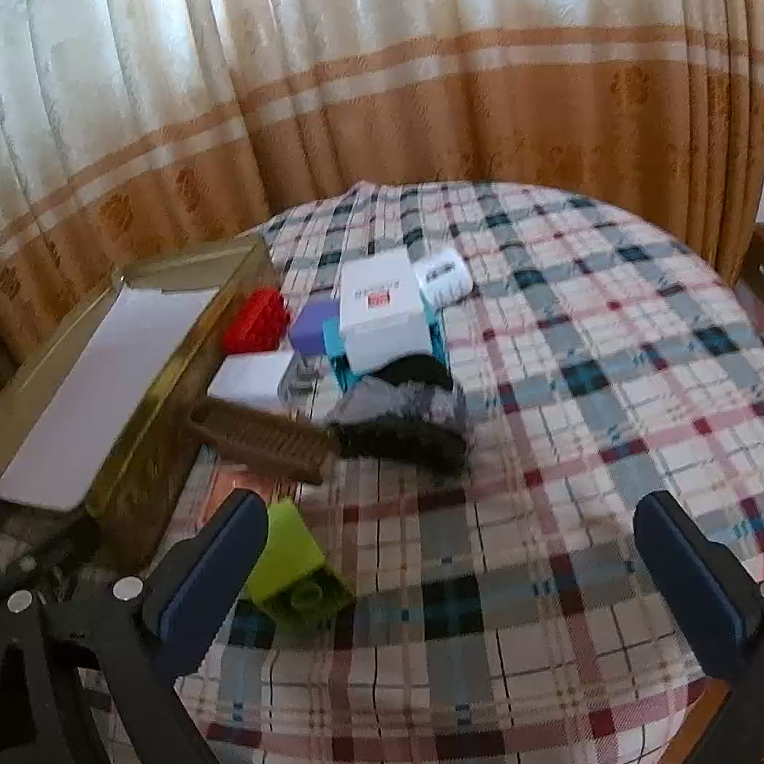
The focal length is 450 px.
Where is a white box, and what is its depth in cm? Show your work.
Location: (380, 307)
Edge pixels: (339, 321), (422, 301)
Size in pixels = sqrt((422 - 339)^2 + (321 - 301)^2) = 85 px
Real size ≈ 4.0 cm
Depth = focal length * real size / size in pixels = 450 * 4.0 / 85 = 21.2 cm
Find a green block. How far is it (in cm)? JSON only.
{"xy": [291, 584], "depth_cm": 13.5}
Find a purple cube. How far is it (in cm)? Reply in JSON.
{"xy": [307, 344], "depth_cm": 28.0}
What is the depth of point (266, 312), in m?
0.293
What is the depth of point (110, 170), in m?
0.590
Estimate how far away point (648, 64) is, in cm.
59.2
